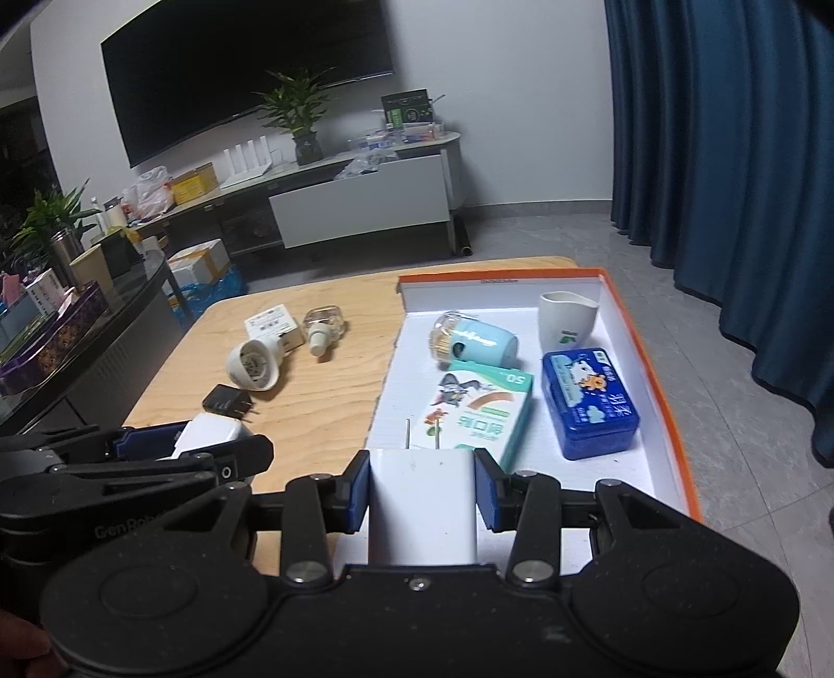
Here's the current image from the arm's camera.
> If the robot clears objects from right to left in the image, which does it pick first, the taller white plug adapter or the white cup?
The white cup
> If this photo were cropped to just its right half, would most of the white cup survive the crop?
Yes
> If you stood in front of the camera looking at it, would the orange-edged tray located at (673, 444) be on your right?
No
